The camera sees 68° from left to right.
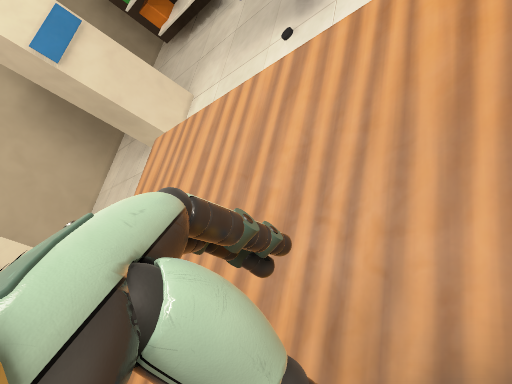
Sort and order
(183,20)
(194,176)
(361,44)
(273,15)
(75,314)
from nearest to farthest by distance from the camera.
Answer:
(75,314), (361,44), (194,176), (273,15), (183,20)

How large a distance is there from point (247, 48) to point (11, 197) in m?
2.873

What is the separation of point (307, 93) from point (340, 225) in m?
0.206

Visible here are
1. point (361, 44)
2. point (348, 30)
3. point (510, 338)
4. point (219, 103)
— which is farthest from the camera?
point (219, 103)

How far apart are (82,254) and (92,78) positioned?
3.188m

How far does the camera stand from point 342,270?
12.64 inches

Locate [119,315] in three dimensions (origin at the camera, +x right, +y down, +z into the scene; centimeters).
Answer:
(-2.4, 2.1, 6.6)

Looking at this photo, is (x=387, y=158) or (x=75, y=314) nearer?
(x=75, y=314)

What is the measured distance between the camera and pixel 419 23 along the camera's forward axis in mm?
383

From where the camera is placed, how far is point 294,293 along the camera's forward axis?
0.350 m

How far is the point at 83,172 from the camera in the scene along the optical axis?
4464 millimetres

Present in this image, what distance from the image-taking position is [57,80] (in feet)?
9.400

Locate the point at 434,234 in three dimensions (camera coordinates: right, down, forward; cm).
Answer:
(12.8, 3.1, 27.4)

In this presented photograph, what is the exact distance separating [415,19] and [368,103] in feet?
0.325

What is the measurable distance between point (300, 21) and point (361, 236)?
2.516 m

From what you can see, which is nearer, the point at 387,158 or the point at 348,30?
the point at 387,158

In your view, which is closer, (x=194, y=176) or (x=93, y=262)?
(x=93, y=262)

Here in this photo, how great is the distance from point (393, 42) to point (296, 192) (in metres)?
0.187

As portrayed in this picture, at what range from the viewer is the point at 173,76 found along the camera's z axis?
434.2 centimetres

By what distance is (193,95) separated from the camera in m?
3.497

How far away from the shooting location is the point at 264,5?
3.167 meters

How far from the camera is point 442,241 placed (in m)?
0.268

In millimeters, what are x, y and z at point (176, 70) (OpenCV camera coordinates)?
(-907, -1386, 4358)
